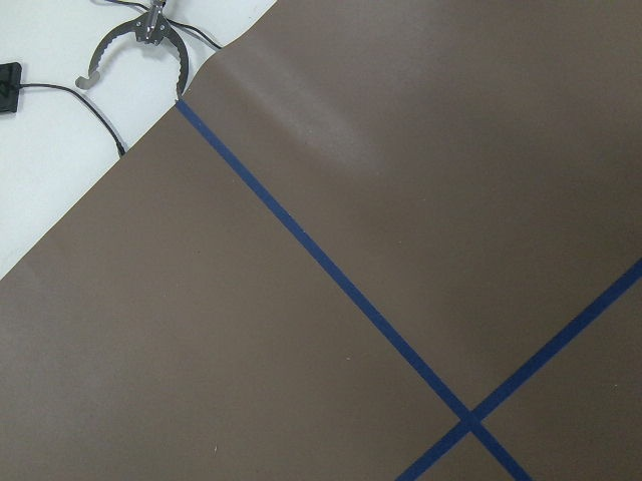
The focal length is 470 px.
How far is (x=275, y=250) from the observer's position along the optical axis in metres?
0.426

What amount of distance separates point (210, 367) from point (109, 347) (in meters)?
0.107

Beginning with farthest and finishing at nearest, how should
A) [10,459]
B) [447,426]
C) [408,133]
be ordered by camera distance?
1. [10,459]
2. [408,133]
3. [447,426]

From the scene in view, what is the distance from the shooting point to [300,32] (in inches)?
17.82

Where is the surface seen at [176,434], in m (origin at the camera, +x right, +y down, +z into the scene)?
(-0.132, 0.174, 0.422)

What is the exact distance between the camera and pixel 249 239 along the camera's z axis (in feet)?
1.422

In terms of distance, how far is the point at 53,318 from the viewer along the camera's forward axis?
469 mm

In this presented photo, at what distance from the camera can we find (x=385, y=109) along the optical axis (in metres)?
0.422

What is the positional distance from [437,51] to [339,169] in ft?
0.452

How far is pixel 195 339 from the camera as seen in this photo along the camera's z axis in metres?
0.431

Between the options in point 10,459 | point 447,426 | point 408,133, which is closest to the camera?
point 447,426

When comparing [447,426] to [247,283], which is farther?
[247,283]

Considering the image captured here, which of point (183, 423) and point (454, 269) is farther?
point (183, 423)

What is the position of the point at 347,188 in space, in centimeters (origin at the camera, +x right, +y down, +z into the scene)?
(2.4, -4.8, 41.9)

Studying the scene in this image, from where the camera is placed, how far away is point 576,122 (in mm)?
383

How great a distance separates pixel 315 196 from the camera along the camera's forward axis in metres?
0.425

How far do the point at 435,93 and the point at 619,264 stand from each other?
0.205 meters

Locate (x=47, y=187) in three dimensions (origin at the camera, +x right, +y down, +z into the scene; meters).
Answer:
(-0.366, -0.073, 0.622)

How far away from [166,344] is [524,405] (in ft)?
1.031

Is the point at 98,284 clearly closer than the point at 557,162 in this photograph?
No

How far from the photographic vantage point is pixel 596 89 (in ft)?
1.257

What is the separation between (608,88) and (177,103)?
39.3 centimetres

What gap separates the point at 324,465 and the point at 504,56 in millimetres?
382
